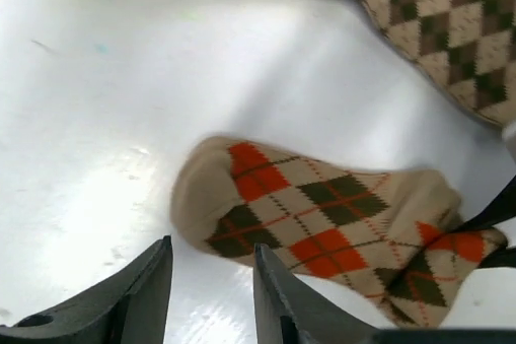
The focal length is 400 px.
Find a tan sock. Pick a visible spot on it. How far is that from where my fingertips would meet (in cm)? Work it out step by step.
Where the fingertips would meet: at (212, 250), depth: about 14.9 cm
Tan sock: at (359, 230), depth: about 25.8 cm
Ahead = object depth - fingertip depth = 25.8 - 14.9 = 10.9 cm
Right of the fingertips: about 9.1 cm
Down from the fingertips: about 0.0 cm
Straight-line distance = sqrt(ahead^2 + right^2 + down^2) = sqrt(10.9^2 + 9.1^2 + 0.0^2) = 14.2 cm
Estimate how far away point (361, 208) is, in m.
0.257
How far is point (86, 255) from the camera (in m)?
0.250
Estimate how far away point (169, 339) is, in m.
0.260
